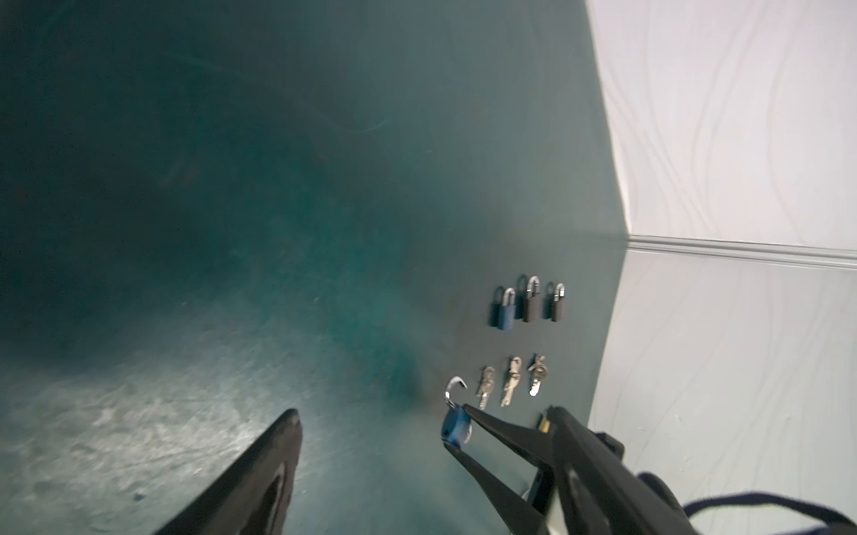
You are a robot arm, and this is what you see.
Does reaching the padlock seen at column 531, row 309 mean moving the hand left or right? Right.
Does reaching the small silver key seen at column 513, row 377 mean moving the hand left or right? Right.
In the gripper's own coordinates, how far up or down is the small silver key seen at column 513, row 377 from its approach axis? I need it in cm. Down 19.6 cm.
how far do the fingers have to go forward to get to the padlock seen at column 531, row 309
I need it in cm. 23.4 cm.
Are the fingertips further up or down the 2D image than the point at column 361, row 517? Up.
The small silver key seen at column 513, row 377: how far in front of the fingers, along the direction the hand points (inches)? 7.8 in.
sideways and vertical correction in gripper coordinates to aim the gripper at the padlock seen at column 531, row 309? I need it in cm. Right 13.4 cm, down 12.7 cm.
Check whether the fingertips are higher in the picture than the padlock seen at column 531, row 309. No.
